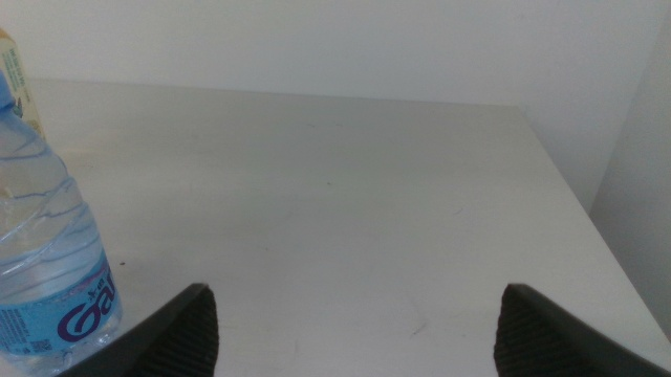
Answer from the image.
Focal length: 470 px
I need to move sideways to line up with the bottle at (59, 294), and the move is 139 mm to the left.
The axial distance from the jaws to the bottle at (59, 294) is 94 mm.
